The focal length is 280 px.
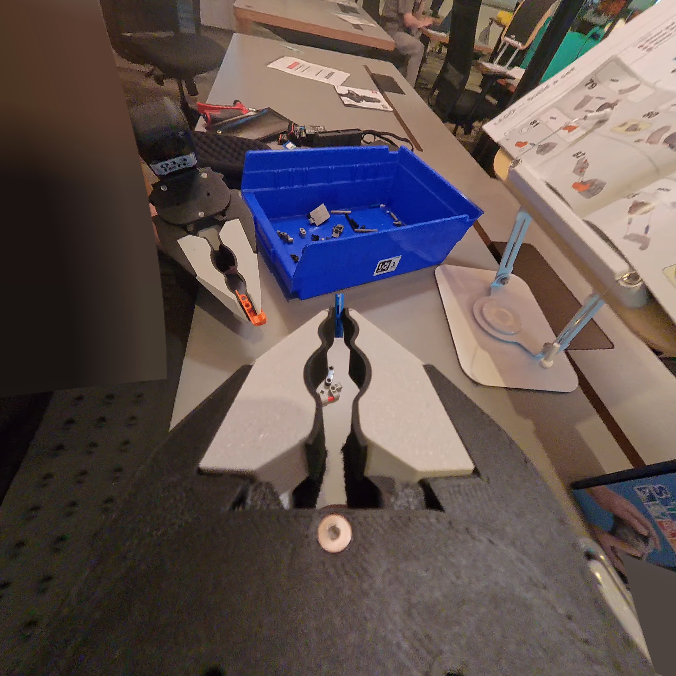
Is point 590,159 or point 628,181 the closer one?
point 628,181

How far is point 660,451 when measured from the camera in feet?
1.122

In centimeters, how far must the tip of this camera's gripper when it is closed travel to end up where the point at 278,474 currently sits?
9.9

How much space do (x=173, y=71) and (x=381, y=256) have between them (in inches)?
87.02

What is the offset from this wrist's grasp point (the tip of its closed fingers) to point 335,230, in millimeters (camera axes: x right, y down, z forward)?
(-5, -168, 330)

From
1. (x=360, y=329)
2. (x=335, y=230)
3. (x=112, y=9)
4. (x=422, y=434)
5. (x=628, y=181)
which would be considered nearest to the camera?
(x=422, y=434)

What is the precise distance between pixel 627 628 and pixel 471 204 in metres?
0.440

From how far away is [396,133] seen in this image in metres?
0.851

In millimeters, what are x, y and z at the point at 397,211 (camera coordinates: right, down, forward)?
(115, -245, 549)

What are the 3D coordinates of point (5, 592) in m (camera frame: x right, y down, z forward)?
(-0.212, 0.162, 0.181)

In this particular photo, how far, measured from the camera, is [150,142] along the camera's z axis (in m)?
0.208

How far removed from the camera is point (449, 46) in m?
2.112

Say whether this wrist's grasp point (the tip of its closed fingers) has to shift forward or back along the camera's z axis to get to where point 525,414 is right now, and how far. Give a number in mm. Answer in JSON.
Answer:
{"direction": "forward", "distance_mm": 190}

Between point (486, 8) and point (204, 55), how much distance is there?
6.012 m

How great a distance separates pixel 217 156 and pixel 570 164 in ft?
1.700

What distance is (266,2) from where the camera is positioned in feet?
4.763

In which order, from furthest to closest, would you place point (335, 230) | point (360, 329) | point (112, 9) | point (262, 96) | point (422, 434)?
point (112, 9), point (262, 96), point (335, 230), point (360, 329), point (422, 434)

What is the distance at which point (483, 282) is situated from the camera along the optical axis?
0.473 metres

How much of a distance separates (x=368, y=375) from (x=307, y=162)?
0.456 meters

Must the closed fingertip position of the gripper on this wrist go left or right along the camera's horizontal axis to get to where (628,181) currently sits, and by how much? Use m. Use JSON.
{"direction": "right", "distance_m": 0.264}

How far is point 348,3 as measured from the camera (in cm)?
192.3

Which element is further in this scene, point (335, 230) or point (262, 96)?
point (262, 96)

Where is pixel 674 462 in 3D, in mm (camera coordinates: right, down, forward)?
(257, 95, 216)

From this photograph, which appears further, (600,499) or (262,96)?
(262,96)

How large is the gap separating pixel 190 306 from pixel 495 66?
321.3 centimetres

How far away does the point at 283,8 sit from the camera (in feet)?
4.666

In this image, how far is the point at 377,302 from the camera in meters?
0.413
